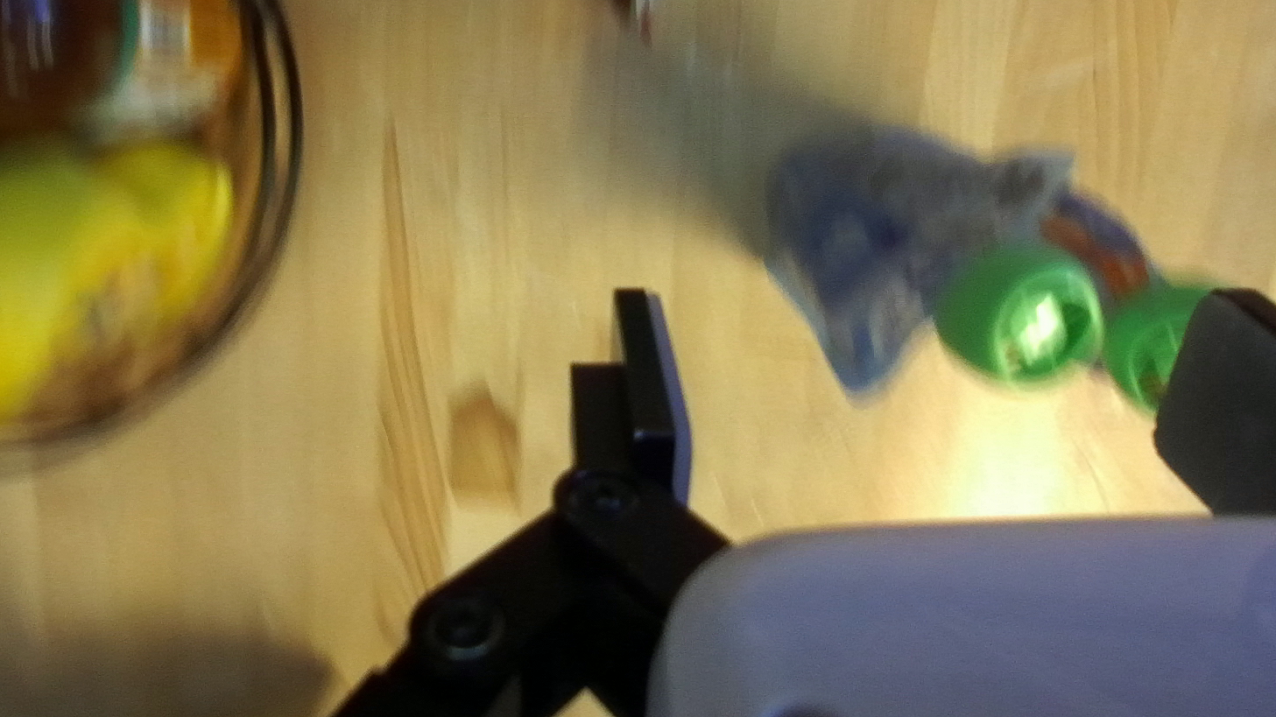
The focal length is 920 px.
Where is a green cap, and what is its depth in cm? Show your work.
Position in the image: (1018, 314)
Edge pixels: (990, 250), (1048, 379)
Apparent size = sqrt((1048 - 990)^2 + (379 - 250)^2) = 141 px
Actual size ≈ 3.2 cm
Depth = focal length * actual size / apparent size = 920 * 3.2 / 141 = 20.9 cm
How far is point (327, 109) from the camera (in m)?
0.343
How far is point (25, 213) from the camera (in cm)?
22.2
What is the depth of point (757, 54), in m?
0.335
